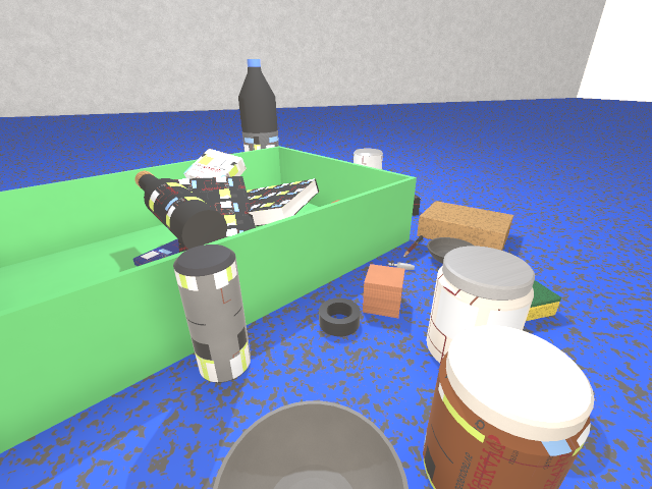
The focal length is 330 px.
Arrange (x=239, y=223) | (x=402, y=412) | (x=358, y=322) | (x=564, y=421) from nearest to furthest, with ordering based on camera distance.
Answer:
(x=564, y=421) < (x=402, y=412) < (x=358, y=322) < (x=239, y=223)

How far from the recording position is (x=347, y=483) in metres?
0.248

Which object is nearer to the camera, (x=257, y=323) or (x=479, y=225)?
(x=257, y=323)

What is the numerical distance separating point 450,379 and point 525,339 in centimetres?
6.3

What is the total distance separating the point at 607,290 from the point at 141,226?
0.800 m

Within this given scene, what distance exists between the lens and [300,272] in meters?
0.448

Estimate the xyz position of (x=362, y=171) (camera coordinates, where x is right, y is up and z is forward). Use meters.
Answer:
(0.070, 0.141, 0.643)

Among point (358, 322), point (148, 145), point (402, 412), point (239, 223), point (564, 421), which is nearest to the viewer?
point (564, 421)

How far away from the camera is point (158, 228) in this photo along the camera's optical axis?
67.1cm

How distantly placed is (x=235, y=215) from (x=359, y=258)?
215 millimetres

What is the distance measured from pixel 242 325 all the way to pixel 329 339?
4.39 inches

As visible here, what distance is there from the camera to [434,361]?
1.179ft

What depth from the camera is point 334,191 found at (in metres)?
0.719

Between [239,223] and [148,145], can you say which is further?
[148,145]

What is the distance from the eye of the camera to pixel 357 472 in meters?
0.250

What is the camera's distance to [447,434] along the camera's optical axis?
0.703 ft

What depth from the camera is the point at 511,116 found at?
7.959 feet

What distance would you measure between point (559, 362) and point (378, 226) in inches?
13.78

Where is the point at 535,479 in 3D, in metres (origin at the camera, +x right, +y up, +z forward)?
(0.118, -0.133, 0.188)

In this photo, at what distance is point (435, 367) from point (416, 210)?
43.5 centimetres

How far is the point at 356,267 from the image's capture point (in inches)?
20.98

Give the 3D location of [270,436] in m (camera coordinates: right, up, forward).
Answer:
(-0.043, -0.150, 0.259)
